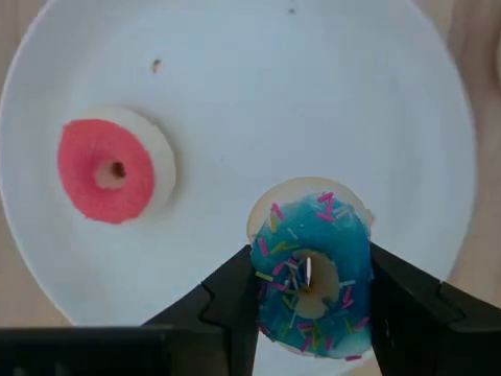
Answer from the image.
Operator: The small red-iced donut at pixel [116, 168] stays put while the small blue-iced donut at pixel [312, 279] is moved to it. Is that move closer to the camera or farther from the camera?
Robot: Farther
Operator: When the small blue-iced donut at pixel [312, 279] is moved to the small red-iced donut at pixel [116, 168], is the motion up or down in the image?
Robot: Up
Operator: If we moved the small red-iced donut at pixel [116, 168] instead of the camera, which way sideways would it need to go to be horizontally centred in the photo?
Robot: Right
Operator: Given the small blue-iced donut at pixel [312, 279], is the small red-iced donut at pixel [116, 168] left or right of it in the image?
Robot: Left
